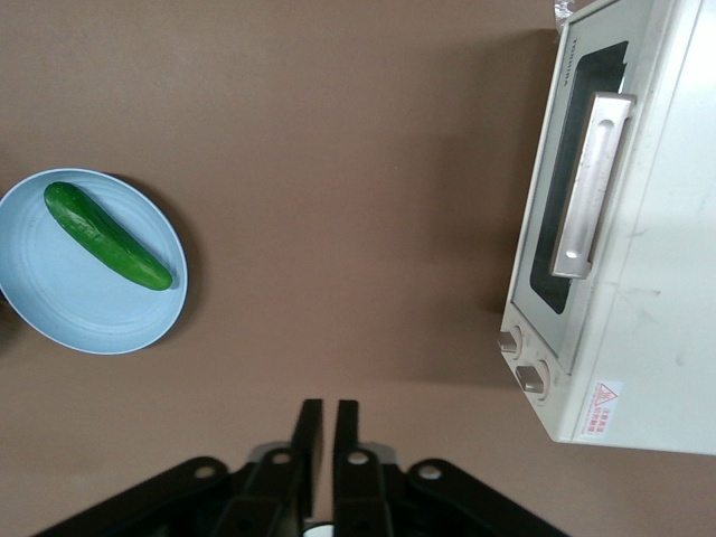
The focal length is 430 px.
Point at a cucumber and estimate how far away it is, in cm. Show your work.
Position in the image: (106, 235)
Opposite edges: (47, 186), (159, 290)
Size in pixels = √((159 - 47)² + (290 - 186)²) = 153 px
Real size ≈ 15.9 cm
Distance = focal length × real size / size in pixels = 430 × 15.9 / 153 = 44.7 cm
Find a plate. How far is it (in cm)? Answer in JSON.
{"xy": [62, 303], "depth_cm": 52.4}
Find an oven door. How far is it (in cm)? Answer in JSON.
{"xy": [582, 190], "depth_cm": 30.9}
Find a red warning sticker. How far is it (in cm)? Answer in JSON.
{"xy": [604, 396], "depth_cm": 34.3}
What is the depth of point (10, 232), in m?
0.49
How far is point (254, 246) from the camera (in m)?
0.51
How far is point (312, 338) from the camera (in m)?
0.55
